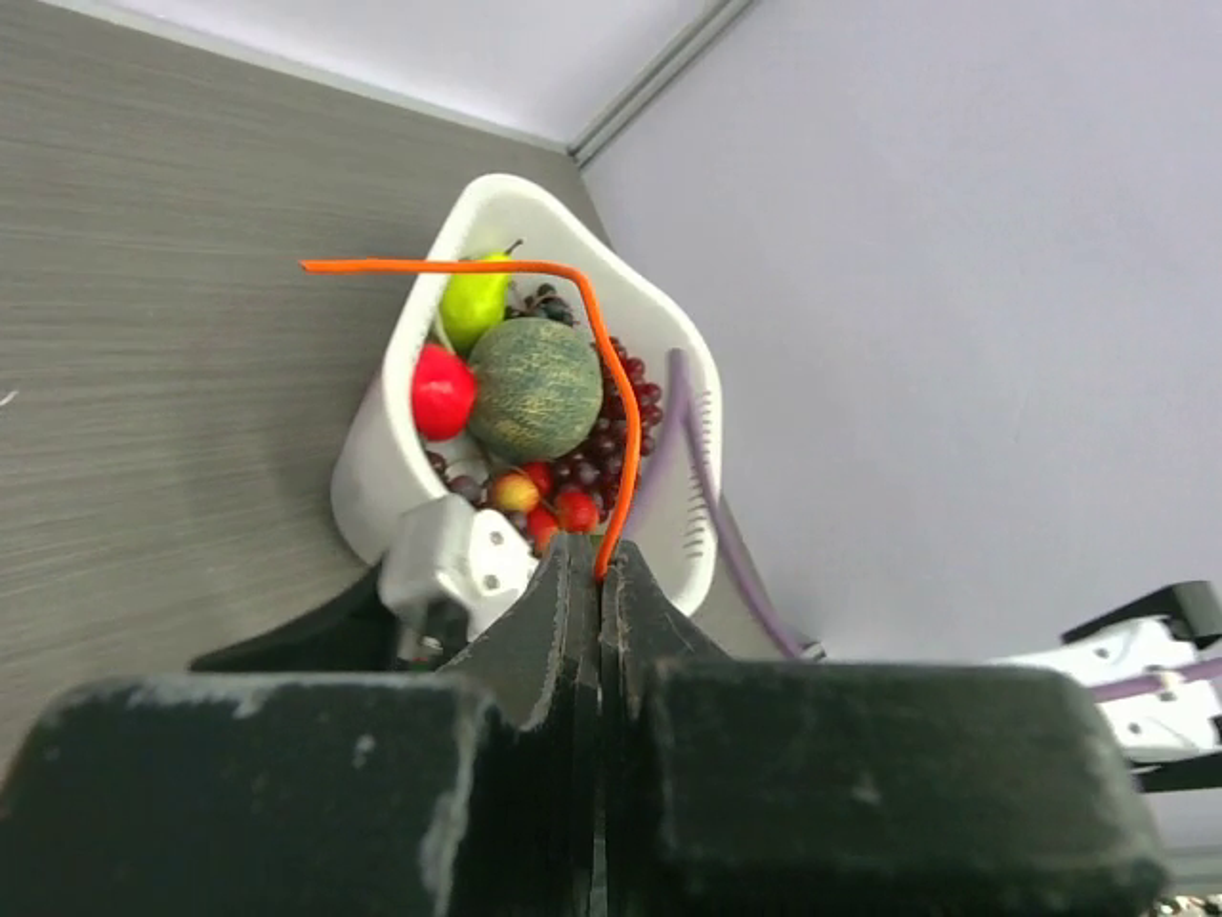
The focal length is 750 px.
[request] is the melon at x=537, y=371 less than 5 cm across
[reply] No.
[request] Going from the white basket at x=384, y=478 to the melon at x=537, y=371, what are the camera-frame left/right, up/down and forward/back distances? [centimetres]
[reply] Right 8.0 cm / up 8.0 cm / forward 12.9 cm.
